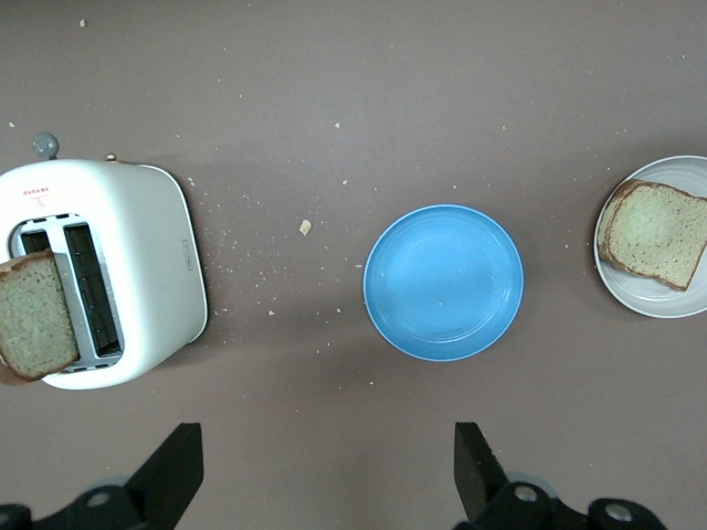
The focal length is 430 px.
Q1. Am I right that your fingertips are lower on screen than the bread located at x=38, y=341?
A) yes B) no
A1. A)

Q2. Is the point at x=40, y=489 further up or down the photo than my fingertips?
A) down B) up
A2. A)

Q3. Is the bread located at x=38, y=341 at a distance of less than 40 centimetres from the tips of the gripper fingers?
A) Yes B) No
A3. A)

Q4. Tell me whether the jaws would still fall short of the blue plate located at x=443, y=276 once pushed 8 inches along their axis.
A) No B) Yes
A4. B)

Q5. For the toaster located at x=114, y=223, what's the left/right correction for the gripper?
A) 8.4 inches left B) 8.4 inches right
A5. A)

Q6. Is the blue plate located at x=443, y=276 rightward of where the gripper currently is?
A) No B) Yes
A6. B)

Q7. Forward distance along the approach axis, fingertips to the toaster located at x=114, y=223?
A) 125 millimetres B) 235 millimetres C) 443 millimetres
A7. B)

